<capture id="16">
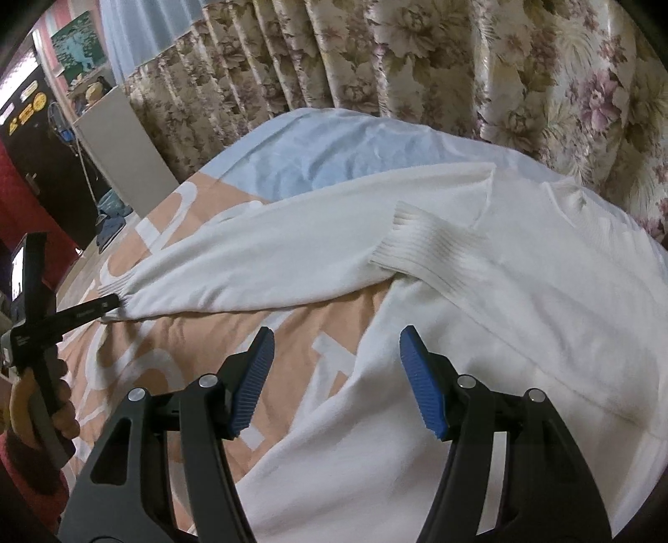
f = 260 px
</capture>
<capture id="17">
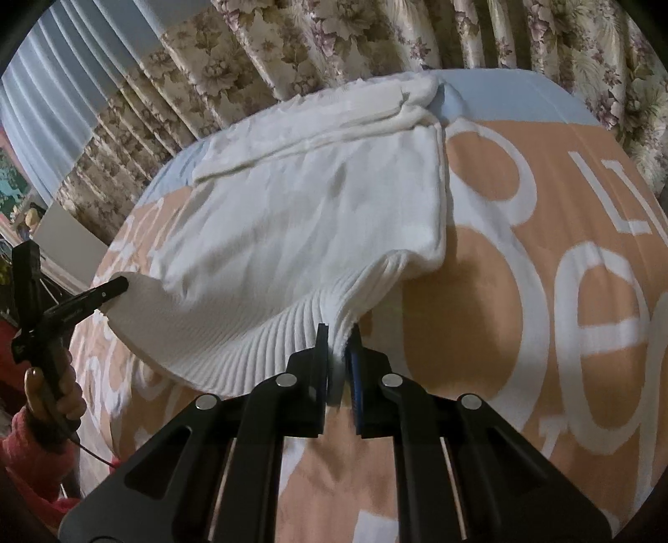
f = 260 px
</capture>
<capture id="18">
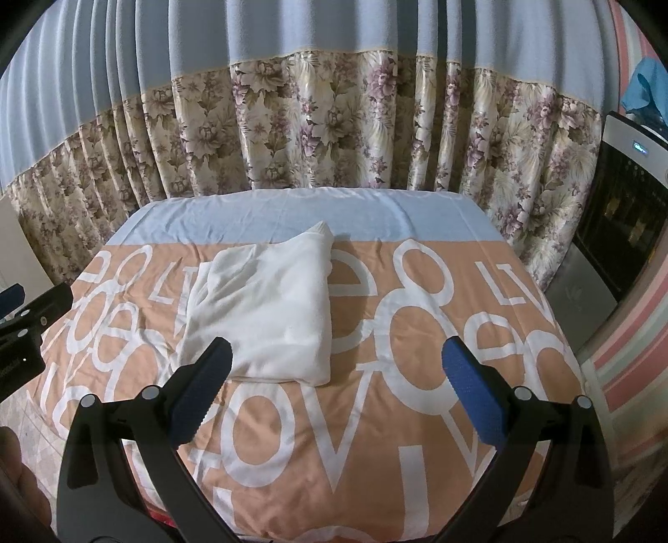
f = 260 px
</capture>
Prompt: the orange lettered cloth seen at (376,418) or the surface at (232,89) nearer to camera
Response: orange lettered cloth seen at (376,418)

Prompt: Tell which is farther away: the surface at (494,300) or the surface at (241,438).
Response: surface at (494,300)

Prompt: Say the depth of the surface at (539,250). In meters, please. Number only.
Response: 0.733

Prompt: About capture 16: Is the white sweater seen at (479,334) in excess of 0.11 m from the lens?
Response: Yes.

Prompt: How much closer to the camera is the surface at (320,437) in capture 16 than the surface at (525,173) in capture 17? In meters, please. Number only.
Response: 0.046

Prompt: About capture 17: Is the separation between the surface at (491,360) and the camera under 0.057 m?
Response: No.

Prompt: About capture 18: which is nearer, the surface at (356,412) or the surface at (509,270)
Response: surface at (356,412)

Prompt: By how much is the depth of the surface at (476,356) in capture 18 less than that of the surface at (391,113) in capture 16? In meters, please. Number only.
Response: 0.188

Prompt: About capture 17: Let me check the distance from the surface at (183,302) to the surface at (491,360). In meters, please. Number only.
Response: 0.270

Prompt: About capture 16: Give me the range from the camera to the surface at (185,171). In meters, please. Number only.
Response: 1.328

